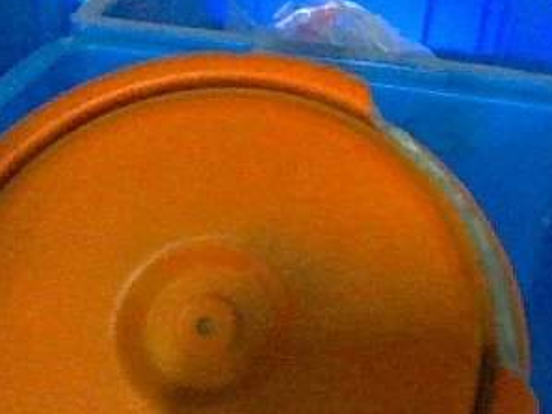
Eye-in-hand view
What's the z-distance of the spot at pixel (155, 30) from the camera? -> 46.3 cm
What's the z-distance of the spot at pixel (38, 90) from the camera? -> 41.9 cm
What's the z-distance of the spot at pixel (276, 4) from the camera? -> 77.6 cm
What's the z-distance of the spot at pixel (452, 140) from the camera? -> 44.4 cm
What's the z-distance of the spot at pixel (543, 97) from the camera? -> 43.0 cm
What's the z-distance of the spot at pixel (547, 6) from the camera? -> 65.1 cm
